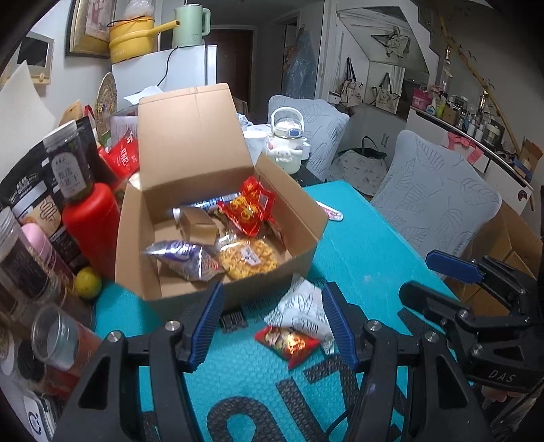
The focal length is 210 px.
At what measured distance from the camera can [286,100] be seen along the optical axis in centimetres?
78.7

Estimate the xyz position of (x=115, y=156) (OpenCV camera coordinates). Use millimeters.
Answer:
(-404, -192, 406)

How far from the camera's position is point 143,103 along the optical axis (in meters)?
0.35

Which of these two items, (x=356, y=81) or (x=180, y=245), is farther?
(x=356, y=81)

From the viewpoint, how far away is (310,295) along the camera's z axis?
0.25 m

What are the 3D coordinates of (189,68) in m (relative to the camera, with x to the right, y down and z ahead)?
(-0.374, -0.742, 0.687)

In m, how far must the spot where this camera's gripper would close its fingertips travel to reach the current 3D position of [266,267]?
0.19

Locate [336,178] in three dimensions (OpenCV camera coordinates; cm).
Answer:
(53.5, -42.4, 162.3)

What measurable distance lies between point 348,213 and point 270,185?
8.04 inches

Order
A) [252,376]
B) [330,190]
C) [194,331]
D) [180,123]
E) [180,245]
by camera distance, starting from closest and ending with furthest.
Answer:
1. [194,331]
2. [252,376]
3. [180,245]
4. [180,123]
5. [330,190]

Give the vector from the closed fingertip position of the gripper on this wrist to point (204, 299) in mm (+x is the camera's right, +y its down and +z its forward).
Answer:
(-33, 0, -33)

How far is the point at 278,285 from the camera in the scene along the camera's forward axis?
29.2 centimetres

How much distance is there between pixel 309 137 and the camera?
70.7 cm

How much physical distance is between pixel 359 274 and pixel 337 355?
0.15 metres

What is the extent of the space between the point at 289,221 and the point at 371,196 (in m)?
1.47

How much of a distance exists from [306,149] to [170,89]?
694mm

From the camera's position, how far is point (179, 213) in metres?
0.38

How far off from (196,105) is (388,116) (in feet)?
6.97

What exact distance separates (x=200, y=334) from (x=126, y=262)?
191 millimetres

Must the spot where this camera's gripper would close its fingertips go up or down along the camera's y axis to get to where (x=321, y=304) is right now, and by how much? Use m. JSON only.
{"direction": "down", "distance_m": 0.060}

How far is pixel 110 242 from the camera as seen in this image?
0.26m

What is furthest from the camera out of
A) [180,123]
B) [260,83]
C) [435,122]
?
[260,83]

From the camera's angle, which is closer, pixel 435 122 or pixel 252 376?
pixel 252 376

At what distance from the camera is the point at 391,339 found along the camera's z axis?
0.07m

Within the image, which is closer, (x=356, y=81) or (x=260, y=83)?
(x=356, y=81)

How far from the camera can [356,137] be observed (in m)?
2.02

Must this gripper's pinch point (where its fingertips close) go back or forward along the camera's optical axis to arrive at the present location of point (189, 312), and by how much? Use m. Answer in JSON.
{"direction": "back", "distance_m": 0.044}
